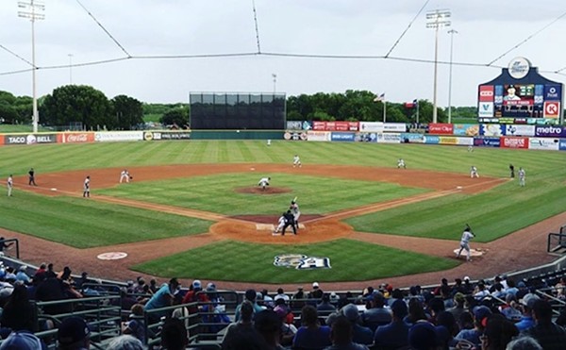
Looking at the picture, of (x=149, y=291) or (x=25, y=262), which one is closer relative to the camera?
(x=149, y=291)

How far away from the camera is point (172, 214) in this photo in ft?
107

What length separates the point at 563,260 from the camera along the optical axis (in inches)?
885

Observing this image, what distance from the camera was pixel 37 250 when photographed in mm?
24531

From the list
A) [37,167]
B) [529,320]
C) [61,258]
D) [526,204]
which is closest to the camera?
[529,320]

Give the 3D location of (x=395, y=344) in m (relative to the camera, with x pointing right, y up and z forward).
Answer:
(1.46, -2.20, 7.39)

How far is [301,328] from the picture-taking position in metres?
7.37

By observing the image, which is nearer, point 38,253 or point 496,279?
point 496,279

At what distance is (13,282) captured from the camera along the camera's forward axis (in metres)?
14.3

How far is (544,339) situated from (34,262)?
20.8 m

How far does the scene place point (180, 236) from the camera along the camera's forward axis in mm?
27391

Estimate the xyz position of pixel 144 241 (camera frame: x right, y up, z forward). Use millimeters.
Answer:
(-6410, -3063, 26422)

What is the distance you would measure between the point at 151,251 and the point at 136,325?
15587mm

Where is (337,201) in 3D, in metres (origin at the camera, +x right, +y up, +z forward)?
(3.55, -1.73, 37.28)

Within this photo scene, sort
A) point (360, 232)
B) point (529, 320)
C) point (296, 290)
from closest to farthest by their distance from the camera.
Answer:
point (529, 320) → point (296, 290) → point (360, 232)

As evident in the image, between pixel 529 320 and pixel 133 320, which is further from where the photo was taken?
pixel 133 320

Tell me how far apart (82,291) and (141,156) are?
184 feet

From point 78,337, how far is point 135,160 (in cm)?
6025

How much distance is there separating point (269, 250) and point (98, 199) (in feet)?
55.4

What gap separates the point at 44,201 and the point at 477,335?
3337 centimetres

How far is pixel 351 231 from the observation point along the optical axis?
28.5 m

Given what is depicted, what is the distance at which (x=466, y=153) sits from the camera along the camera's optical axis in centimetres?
7606

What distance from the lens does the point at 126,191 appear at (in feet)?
133
